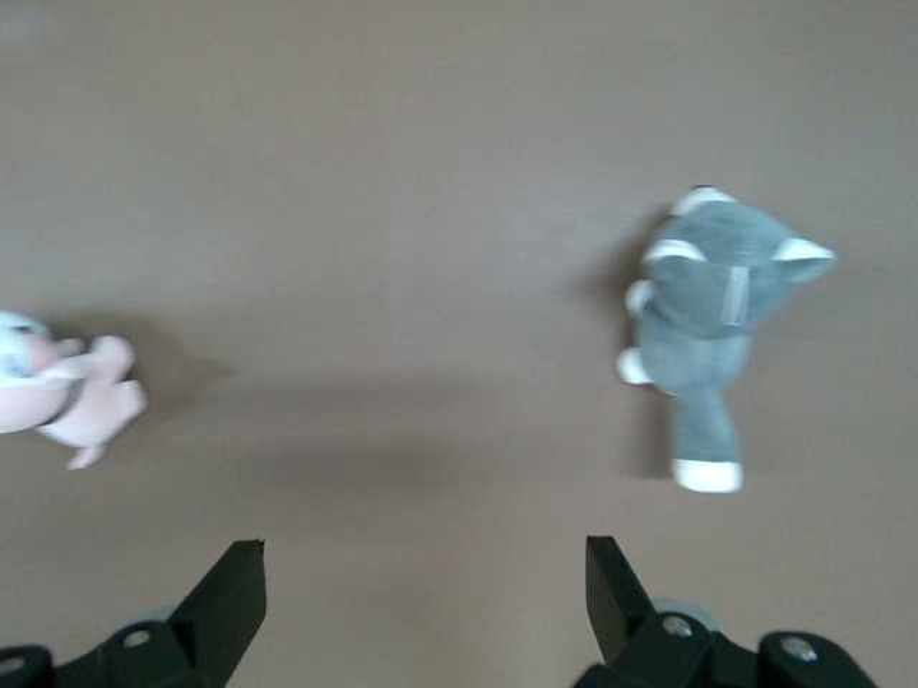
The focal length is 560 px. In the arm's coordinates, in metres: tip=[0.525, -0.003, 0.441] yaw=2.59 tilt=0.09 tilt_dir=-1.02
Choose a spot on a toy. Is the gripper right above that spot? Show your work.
Toy: pixel (725, 264)
Going straight down, the gripper lands at: (482, 370)
Error right in the picture ≈ 0.197 m
Error up in the picture ≈ 0.103 m
Picture right, in the arm's axes = (cos(yaw), sin(yaw)) = (cos(2.59), sin(2.59)) = (-0.852, 0.524)
Picture up, in the arm's axes = (-sin(yaw), cos(yaw)) = (-0.524, -0.852)
Move = error right × picture right + error up × picture up = 0.197 × (-0.852, 0.524) + 0.103 × (-0.524, -0.852) = (-0.222, 0.015) m
Target = tip + move = (0.525, -0.003) + (-0.222, 0.015) = (0.303, 0.012) m
Distance to move = √((-0.222)² + 0.015²) = 0.223 m
Lined up (within 0.02 m)? 0.223 ≥ 0.02, so no
